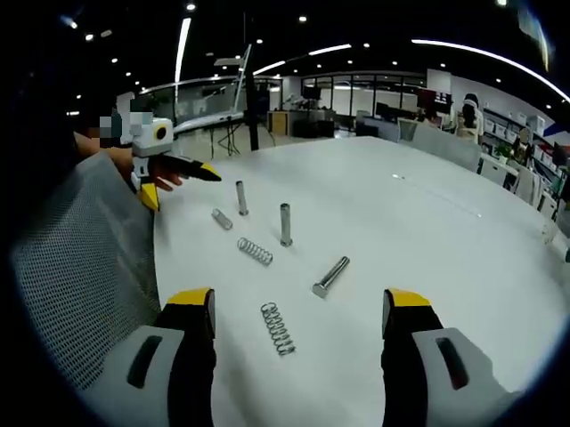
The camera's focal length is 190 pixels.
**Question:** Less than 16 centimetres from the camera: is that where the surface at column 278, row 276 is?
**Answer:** no

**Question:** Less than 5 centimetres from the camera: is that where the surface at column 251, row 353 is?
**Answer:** no

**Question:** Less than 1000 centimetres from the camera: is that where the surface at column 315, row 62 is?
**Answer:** yes

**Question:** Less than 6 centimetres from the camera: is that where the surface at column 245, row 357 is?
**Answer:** no

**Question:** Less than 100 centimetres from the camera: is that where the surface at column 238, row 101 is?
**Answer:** yes

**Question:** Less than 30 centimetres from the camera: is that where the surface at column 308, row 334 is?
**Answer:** yes

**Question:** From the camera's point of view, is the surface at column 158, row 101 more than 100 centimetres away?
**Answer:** yes

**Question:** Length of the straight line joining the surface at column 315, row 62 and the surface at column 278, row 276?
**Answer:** roughly 639.0 centimetres

